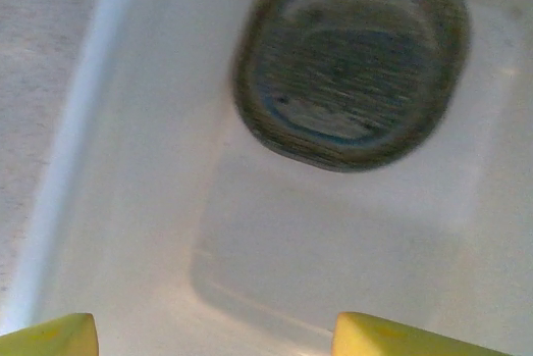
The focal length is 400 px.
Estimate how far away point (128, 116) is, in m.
0.188
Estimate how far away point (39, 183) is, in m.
0.376
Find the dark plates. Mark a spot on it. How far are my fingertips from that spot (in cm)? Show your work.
Where the fingertips would meet: at (214, 332), depth ~ 9.3 cm
Dark plates: at (352, 58), depth ~ 28.6 cm
Forward = object depth - fingertip depth = 28.6 - 9.3 = 19.3 cm
Right of the fingertips ~ 10.2 cm
Down from the fingertips ~ -12.5 cm
Distance = sqrt(forward**2 + right**2 + down**2) = sqrt(19.3**2 + 10.2**2 + (-12.5)**2) = 25.2 cm
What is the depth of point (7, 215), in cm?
38.4
